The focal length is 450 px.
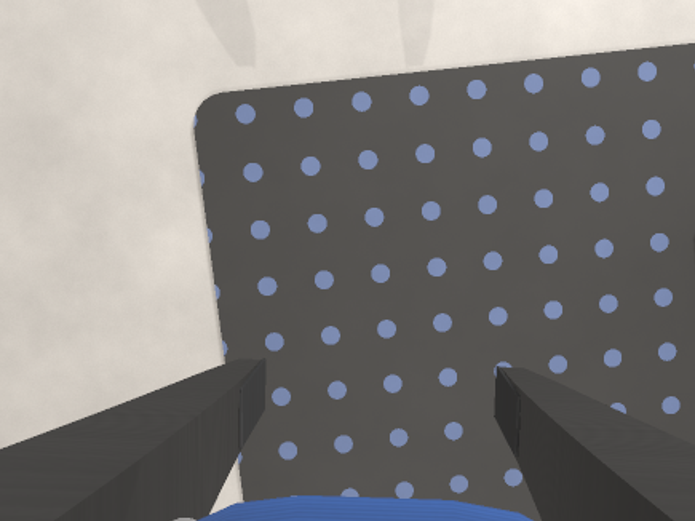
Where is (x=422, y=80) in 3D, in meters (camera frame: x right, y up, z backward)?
(0.040, 0.095, -0.227)

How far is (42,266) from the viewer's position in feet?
0.83

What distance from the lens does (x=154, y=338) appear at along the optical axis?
25.5cm

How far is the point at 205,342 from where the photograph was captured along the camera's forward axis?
0.833 feet

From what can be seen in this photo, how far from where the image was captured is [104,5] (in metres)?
0.23

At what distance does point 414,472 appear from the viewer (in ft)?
0.83

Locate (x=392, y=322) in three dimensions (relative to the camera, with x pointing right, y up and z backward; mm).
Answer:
(25, -33, -244)

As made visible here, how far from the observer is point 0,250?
25.3 centimetres

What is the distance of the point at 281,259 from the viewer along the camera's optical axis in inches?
9.57

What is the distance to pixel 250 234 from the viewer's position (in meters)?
0.24

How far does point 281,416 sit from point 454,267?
4.89 inches

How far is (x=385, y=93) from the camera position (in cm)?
22.9

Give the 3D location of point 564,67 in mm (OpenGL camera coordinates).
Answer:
(115, 102, -222)
